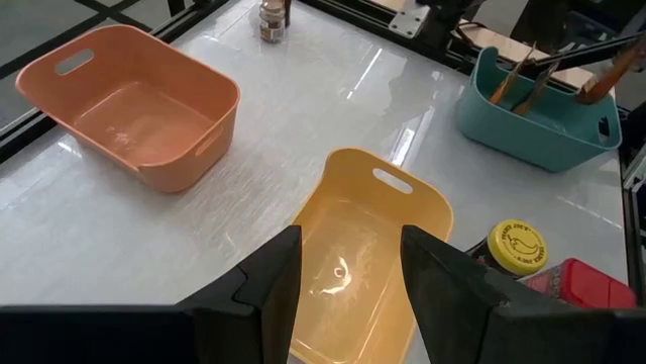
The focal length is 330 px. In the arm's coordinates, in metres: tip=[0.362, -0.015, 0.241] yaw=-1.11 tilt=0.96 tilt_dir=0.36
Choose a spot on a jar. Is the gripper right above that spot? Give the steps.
Jar: pixel (512, 249)
Spot straight below the gripper: (298, 350)
Error right in the picture ≈ 0.174 m
Error up in the picture ≈ 0.070 m
Picture right, in the arm's axes = (cos(yaw), sin(yaw)) = (cos(-1.11), sin(-1.11)) = (0.445, -0.896)
Picture up, in the arm's axes = (-sin(yaw), cos(yaw)) = (0.896, 0.445)
Move = error right × picture right + error up × picture up = 0.174 × (0.445, -0.896) + 0.070 × (0.896, 0.445) = (0.140, -0.125) m
Goal = tip + move = (0.362, -0.015) + (0.140, -0.125) = (0.502, -0.140) m
Length of the move = √(0.140² + (-0.125)²) = 0.188 m
Lined up (within 0.02 m)? 0.188 ≥ 0.02, so no
